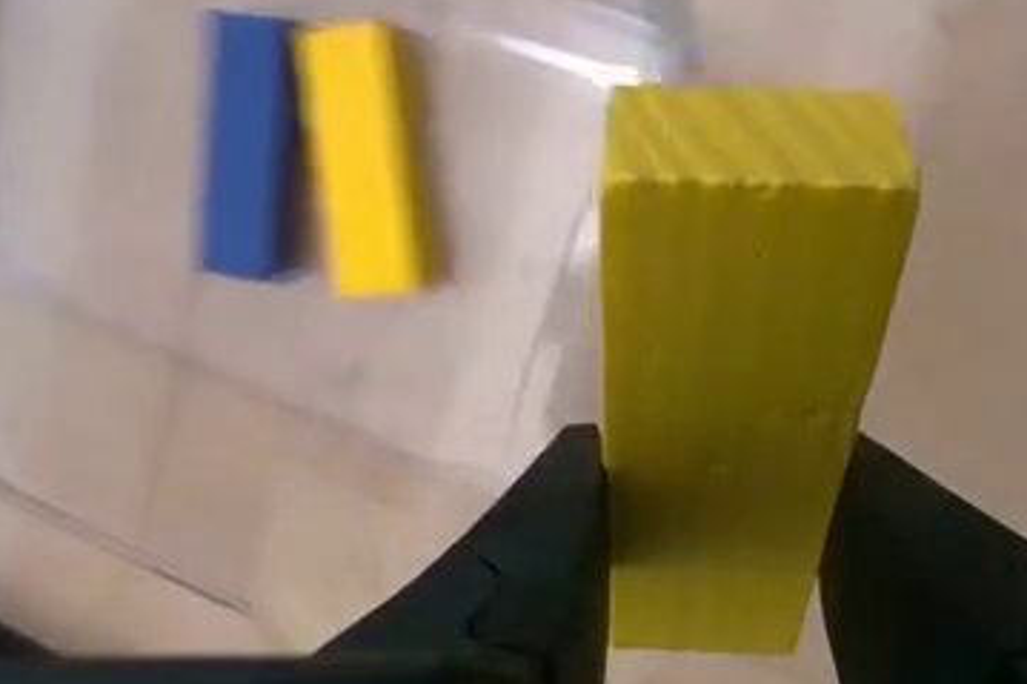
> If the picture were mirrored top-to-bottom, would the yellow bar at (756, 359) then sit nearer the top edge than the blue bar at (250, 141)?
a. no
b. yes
b
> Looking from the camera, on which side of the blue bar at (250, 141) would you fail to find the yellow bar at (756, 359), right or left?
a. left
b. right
a
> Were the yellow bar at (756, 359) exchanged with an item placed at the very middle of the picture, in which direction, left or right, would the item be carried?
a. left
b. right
b
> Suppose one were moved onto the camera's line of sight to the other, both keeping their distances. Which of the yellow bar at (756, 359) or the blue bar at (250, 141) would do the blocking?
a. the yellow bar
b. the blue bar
a
